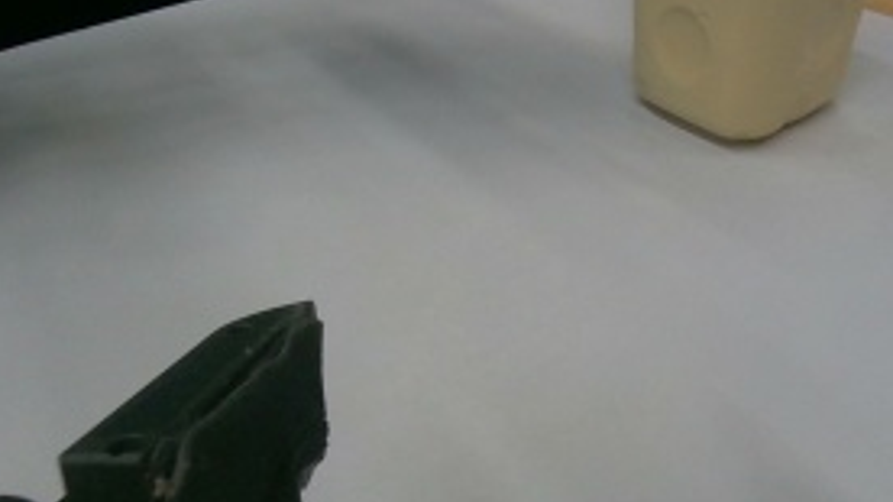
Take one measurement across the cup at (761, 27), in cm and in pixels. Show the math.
Real size ≈ 9.6 cm
Endpoints: (635, 27), (855, 27)
Apparent size = 855 − 635 = 220 px
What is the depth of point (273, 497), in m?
0.077
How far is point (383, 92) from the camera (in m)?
0.379
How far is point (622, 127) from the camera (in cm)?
33.8
